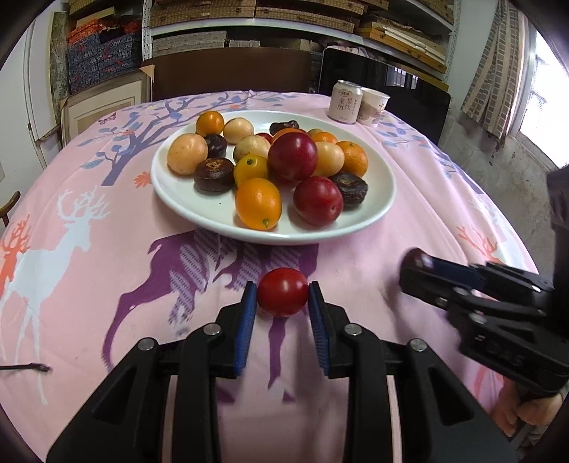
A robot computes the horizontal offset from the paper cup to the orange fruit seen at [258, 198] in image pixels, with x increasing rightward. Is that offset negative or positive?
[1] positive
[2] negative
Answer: 2
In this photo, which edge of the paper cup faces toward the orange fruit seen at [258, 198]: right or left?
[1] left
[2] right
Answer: 1
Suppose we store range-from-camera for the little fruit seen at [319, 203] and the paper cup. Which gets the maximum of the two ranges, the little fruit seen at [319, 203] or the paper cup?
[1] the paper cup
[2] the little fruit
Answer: 1
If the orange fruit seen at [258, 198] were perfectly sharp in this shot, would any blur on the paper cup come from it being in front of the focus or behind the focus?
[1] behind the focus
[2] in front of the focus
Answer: 1
